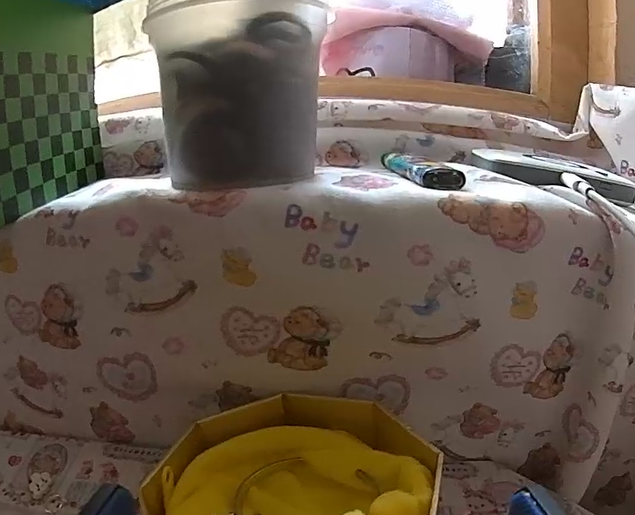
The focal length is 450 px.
**Question:** Please tell me the depth of the spot at pixel <42, 124> as seen from the camera. Report lengths in centimeters. A rough figure will do. Number only.
**Answer:** 21

**Question:** Estimate how far from the lens the spot at pixel <72, 83> is. Report lengths in centimeters. A rough figure will do. Number only.
**Answer:** 24

**Question:** how far is it the spot at pixel <518, 61> to the spot at pixel <72, 83>
Report lengths in centimeters. A rough figure will do. Number only.
**Answer:** 34

**Question:** Depth reading at the spot at pixel <542, 338> in centimeters? A rough figure will do. Number only.
**Answer:** 20

**Question:** Straight-line distance, the spot at pixel <143, 461> to the spot at pixel <455, 126> in centimeters? A rough figure will do. Number only.
**Answer:** 28

